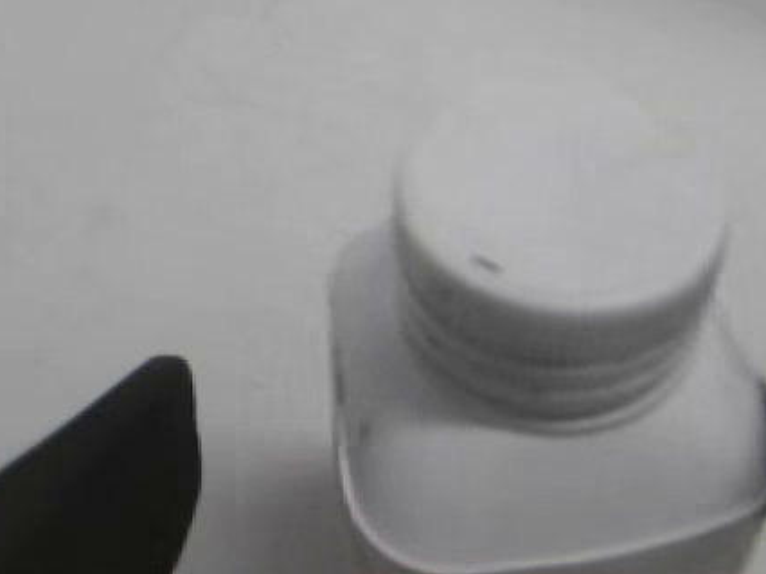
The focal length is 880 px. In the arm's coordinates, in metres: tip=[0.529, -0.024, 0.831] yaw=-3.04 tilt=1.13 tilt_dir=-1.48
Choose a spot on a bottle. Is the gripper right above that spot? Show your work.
Bottle: at (554, 474)
Where the gripper would land: (485, 419)
Offset right in the image ≈ 0.007 m
Offset up in the image ≈ -0.013 m
Image right, in the arm's axes = (cos(yaw), sin(yaw)) = (cos(-3.04), sin(-3.04)) = (-0.995, -0.101)
Image up, in the arm's axes = (-sin(yaw), cos(yaw)) = (0.101, -0.995)
Move = offset right * image right + offset up * image up = 0.007 * (-0.995, -0.101) + (-0.013) * (0.101, -0.995) = (-0.008, 0.012) m
Goal = tip + move = (0.529, -0.024) + (-0.008, 0.012) = (0.521, -0.012) m
Length of the move = sqrt((-0.008)^2 + 0.012^2) = 0.014 m
Lined up (within 0.02 m)? 0.014 < 0.02, so yes
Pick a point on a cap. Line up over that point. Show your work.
Cap: at (558, 227)
Where the gripper would land: (485, 419)
Offset right in the image ≈ 0.006 m
Offset up in the image ≈ 0.006 m
Image right, in the arm's axes = (cos(yaw), sin(yaw)) = (cos(-3.04), sin(-3.04)) = (-0.995, -0.101)
Image up, in the arm's axes = (-sin(yaw), cos(yaw)) = (0.101, -0.995)
Move = offset right * image right + offset up * image up = 0.006 * (-0.995, -0.101) + 0.006 * (0.101, -0.995) = (-0.005, -0.007) m
Goal = tip + move = (0.529, -0.024) + (-0.005, -0.007) = (0.524, -0.031) m
Length of the move = sqrt((-0.005)^2 + (-0.007)^2) = 0.009 m
Lined up already (within 0.02 m)? 0.009 < 0.02, so yes
